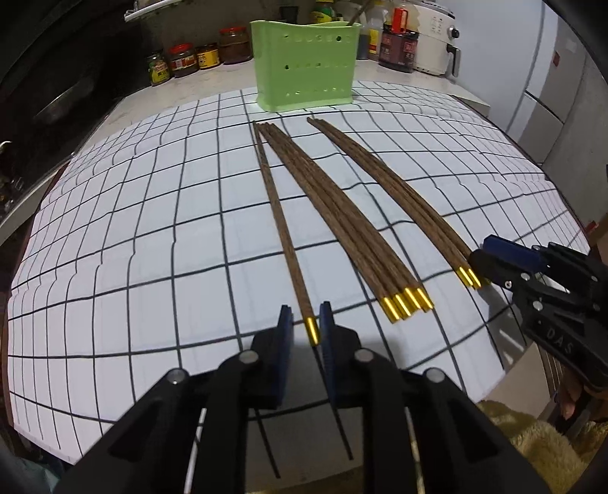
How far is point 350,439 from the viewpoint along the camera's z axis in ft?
0.308

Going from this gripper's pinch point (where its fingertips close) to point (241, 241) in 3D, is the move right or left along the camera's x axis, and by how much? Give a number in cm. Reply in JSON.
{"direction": "left", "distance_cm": 4.2}

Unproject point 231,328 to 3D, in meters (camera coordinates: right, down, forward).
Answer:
(-0.041, 0.041, 0.127)

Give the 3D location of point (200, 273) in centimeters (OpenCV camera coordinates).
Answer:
(-6.8, 1.1, 14.3)

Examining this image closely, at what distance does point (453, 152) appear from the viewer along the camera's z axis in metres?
0.236

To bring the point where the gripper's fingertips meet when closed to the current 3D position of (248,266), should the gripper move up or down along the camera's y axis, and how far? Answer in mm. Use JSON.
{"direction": "up", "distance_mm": 28}

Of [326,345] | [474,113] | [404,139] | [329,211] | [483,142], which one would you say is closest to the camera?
[326,345]

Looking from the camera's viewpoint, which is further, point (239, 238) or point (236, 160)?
point (236, 160)

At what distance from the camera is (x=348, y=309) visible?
0.134 meters

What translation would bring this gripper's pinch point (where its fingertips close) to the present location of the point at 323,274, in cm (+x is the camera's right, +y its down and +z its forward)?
(1.3, -2.4, 1.5)

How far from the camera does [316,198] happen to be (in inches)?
6.89

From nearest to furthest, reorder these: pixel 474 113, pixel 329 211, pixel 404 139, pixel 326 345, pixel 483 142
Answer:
pixel 326 345, pixel 329 211, pixel 404 139, pixel 483 142, pixel 474 113

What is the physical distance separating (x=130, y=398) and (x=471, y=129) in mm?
551

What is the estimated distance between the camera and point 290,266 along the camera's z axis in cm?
14.8

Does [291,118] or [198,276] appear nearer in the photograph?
[198,276]

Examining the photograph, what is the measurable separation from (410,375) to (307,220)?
125mm

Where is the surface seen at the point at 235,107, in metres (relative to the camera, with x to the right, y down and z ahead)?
(-0.102, -0.223, 0.288)

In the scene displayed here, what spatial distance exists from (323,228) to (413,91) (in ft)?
1.501

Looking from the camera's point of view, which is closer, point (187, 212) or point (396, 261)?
point (396, 261)

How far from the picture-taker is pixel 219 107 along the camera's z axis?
294 mm

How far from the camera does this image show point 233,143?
22.6cm

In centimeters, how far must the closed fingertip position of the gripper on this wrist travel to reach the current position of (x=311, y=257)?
4.0

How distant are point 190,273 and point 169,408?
0.359 feet

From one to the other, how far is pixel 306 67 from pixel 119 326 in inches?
13.35

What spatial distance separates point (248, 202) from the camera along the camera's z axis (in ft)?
0.581

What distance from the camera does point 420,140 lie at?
0.799 feet

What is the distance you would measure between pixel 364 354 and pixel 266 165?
18.2 cm
